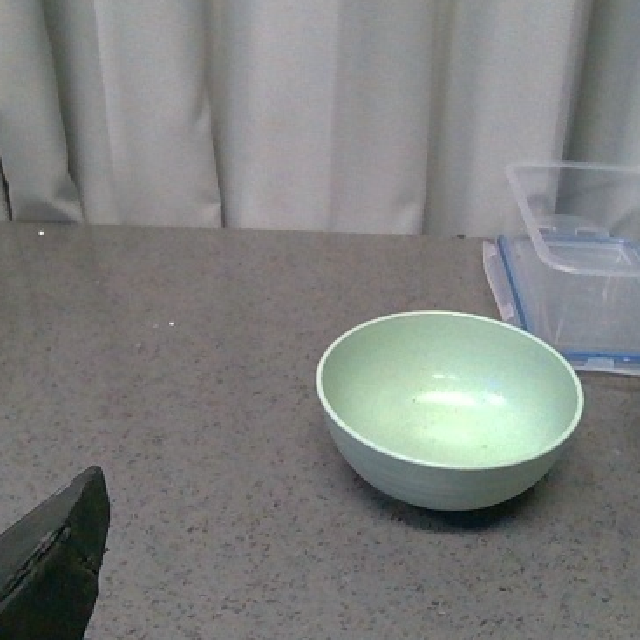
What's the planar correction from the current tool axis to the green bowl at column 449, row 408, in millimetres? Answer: Right: 66 mm / down: 179 mm.
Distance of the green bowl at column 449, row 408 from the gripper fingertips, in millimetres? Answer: Around 322 mm.
